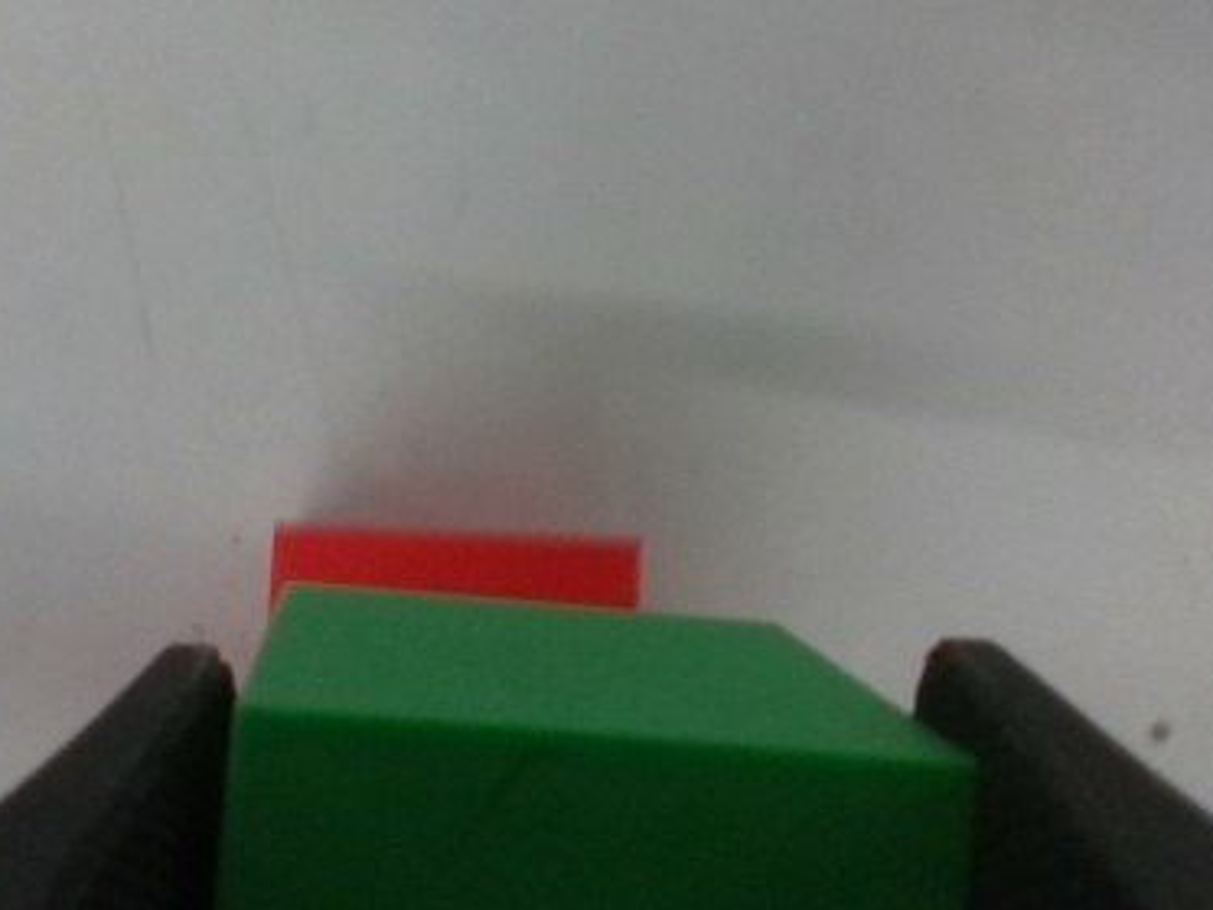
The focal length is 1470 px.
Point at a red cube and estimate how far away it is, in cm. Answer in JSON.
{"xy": [454, 569], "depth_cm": 23.5}
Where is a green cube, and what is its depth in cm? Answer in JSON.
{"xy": [598, 803], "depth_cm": 10.2}
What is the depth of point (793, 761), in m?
0.104
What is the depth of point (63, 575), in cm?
23.8
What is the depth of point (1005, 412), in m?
0.257
